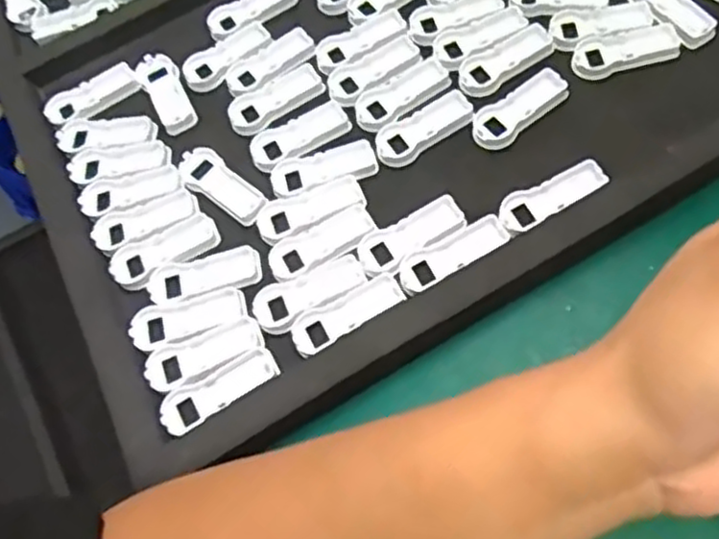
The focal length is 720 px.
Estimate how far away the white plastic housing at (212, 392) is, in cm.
33.9
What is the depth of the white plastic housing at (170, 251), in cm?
37.3
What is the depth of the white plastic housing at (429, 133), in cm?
38.5
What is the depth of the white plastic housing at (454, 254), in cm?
34.9
